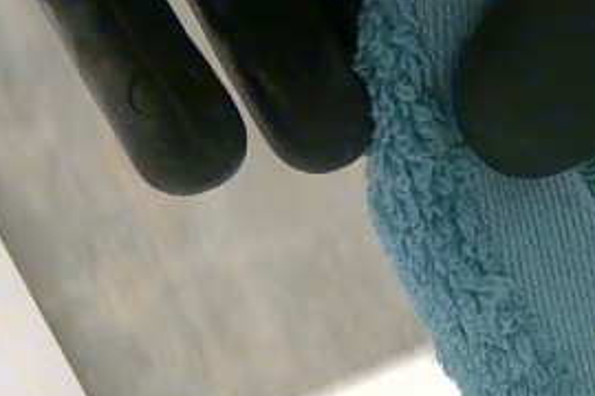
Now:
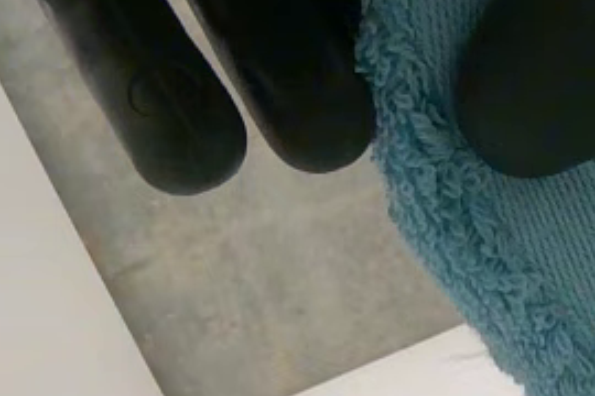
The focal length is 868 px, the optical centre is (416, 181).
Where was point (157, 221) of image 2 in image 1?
[100, 260]
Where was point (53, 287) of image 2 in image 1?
out of view
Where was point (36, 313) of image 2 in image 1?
out of view
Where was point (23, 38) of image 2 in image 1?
out of view
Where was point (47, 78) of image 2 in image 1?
out of view
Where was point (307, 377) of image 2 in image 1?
out of view
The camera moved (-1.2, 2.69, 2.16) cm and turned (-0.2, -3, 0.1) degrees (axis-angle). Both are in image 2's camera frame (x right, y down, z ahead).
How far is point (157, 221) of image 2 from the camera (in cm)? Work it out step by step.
Match in image 1: (100, 260)
Lens distortion: small
Corrected for the turn = (100, 260) rotated by (0.2, 3, -0.1) degrees = (151, 256)
Parallax in y = 256 - 221 = 35 px
Pixels from centre = 256 - 181 = 75 px
Depth = (focal length * move down - pixels from centre * move ahead) / parallax = (868 * 2.69 - 75 * 2.16) / 35 = (2334.92 - 162) / 35 = 2172.92 / 35 = 62.1 cm
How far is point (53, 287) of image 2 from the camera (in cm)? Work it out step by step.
Match in image 1: out of view, so can't triangulate
Estimated depth: about 54.6 cm
